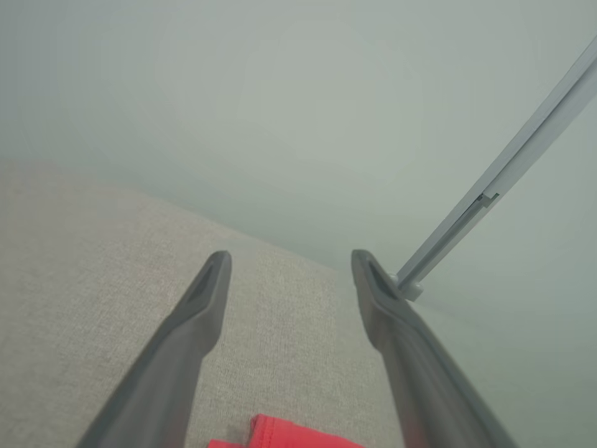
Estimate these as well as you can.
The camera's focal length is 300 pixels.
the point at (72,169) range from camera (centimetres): 32.5
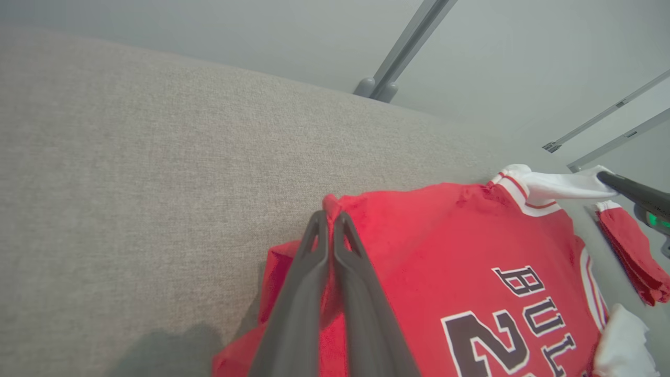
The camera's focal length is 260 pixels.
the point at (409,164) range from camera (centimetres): 26.7
